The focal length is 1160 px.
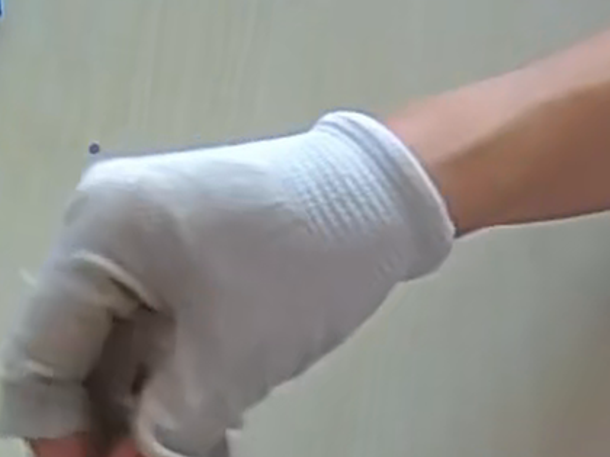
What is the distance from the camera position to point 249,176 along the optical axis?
285 mm

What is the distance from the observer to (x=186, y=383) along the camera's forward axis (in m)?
0.275

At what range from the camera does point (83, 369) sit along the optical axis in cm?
27.6

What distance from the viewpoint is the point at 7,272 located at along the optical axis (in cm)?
40.0

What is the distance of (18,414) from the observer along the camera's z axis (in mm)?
272

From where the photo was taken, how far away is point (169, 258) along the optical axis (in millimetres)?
274

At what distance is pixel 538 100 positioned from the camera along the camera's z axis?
323 mm

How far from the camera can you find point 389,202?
290 millimetres

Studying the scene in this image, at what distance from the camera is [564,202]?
1.156ft
